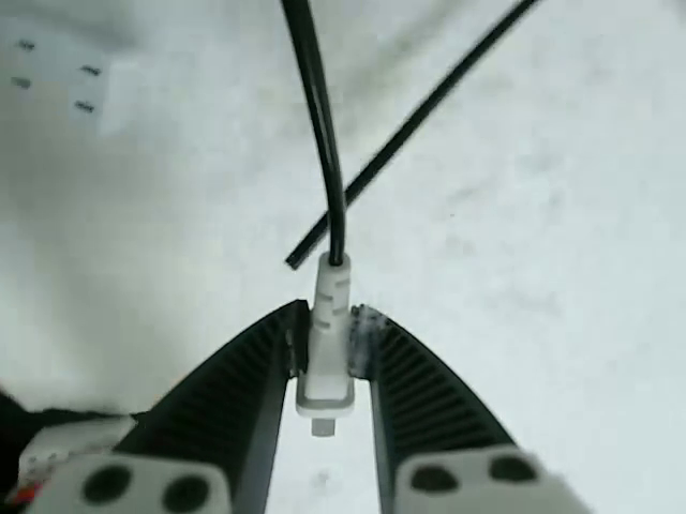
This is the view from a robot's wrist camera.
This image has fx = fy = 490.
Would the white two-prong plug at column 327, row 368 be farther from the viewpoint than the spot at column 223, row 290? no
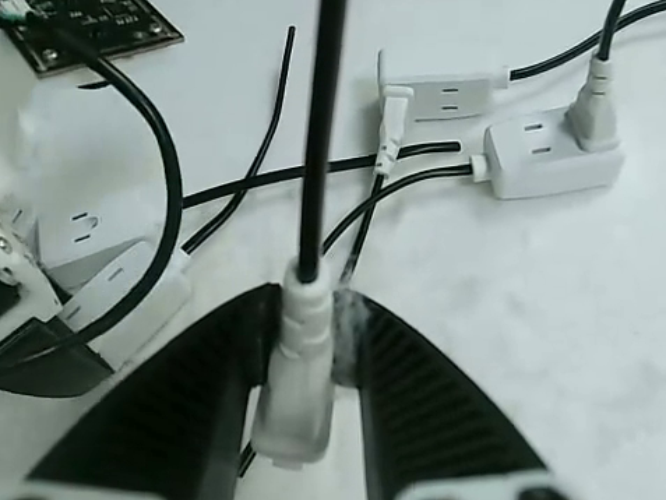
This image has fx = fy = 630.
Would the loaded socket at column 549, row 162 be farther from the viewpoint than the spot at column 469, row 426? yes
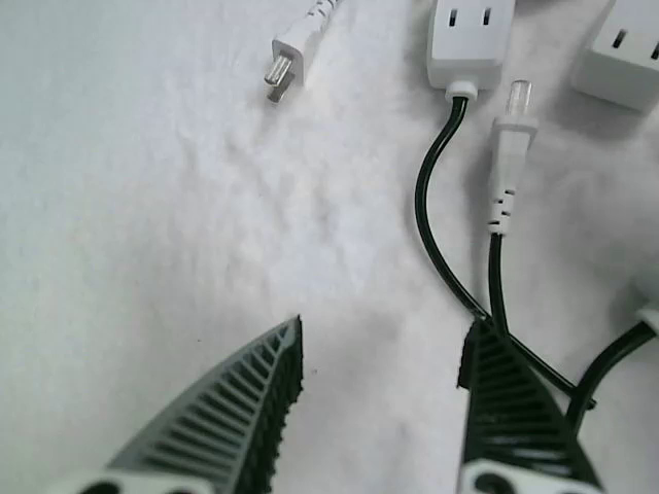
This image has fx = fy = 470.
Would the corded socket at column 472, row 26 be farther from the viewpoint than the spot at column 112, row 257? no
